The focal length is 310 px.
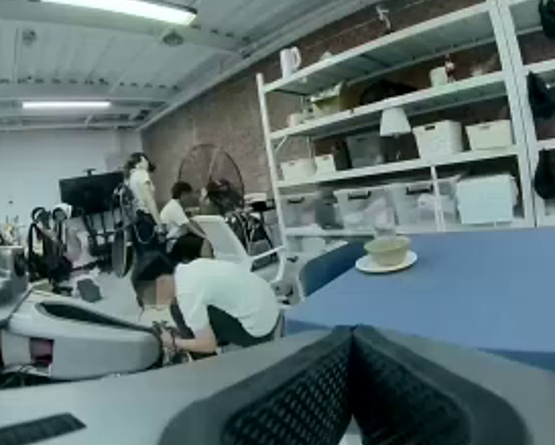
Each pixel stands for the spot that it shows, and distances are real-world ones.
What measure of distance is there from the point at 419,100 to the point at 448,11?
1.059m

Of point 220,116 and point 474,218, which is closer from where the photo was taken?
point 474,218

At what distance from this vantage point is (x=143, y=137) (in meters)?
6.386

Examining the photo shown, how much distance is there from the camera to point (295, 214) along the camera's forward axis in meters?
2.617

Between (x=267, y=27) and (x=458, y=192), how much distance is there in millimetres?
3149

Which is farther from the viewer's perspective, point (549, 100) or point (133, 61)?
point (133, 61)

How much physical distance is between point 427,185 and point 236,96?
10.264ft

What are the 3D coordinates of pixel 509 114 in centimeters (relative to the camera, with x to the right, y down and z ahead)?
(166.8, -76.4, 172.0)

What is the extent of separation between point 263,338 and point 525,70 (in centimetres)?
202.5

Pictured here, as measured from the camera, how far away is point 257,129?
3800mm

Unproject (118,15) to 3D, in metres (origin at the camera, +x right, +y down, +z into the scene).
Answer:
(-1.635, -1.903, 2.519)

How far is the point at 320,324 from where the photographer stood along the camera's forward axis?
0.537 meters

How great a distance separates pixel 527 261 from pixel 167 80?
546.1 cm

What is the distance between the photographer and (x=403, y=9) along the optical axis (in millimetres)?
2130

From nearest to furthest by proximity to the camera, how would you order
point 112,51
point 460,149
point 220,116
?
1. point 460,149
2. point 112,51
3. point 220,116

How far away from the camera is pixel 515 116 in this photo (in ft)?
4.092

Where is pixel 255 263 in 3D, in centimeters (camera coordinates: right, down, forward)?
(-16.1, 28.9, 223.1)

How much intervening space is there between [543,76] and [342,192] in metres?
1.486

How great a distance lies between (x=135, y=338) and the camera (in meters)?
0.206

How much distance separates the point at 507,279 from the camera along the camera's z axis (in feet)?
1.591

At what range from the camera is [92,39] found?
307.3 centimetres

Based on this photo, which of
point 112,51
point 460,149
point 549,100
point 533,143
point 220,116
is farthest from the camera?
point 220,116

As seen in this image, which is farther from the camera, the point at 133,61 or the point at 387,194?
the point at 133,61
